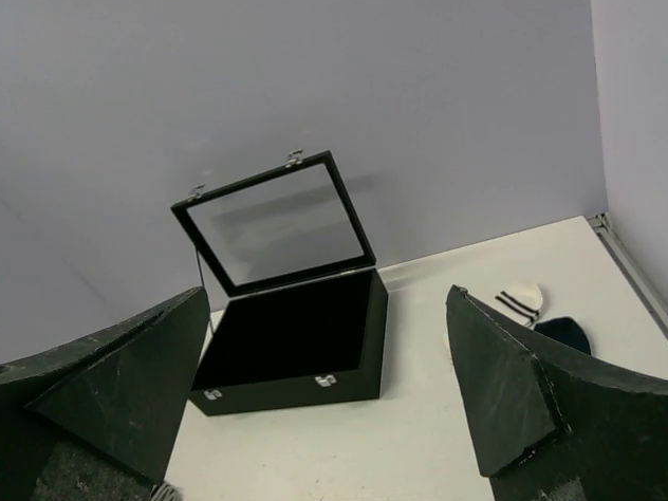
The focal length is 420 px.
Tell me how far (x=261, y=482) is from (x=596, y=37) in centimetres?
84.1

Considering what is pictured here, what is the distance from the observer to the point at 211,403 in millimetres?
755

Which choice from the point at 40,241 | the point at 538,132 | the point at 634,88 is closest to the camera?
the point at 634,88

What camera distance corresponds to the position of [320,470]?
61.0 cm

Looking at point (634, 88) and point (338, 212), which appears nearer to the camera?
point (634, 88)

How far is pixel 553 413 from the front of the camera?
7.4 cm

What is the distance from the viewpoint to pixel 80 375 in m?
0.079

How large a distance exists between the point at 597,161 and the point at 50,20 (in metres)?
0.979

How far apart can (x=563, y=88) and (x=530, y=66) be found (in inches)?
2.74

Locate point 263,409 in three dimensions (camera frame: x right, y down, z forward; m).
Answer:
(-0.125, 0.283, 0.740)

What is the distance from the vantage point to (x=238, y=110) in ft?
2.470

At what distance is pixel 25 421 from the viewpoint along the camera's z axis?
0.066m

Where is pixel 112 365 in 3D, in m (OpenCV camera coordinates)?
(-0.048, 0.025, 0.090)

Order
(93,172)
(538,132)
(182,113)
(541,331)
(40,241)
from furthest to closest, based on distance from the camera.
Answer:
1. (40,241)
2. (93,172)
3. (182,113)
4. (538,132)
5. (541,331)

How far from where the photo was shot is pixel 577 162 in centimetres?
72.9

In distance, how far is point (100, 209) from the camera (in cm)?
92.7

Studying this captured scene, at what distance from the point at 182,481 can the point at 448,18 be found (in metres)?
0.861

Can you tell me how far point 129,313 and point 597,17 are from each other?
1.195 m

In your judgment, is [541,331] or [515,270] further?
[515,270]

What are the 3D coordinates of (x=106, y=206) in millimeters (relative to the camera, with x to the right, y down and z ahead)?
(-505, -97, 921)

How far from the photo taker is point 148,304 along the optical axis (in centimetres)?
109.9

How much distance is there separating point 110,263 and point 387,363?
0.732 m

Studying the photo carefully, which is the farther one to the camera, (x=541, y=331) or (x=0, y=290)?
(x=0, y=290)
